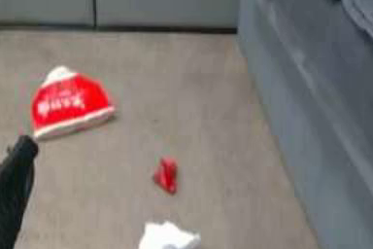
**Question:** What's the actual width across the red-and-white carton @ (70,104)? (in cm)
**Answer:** 14.3 centimeters

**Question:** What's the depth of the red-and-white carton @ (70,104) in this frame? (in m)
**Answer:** 0.932 meters

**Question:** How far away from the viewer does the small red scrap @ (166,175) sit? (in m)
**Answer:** 0.831 meters

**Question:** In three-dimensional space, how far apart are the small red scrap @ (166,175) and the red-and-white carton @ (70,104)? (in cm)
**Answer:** 24.3 centimeters

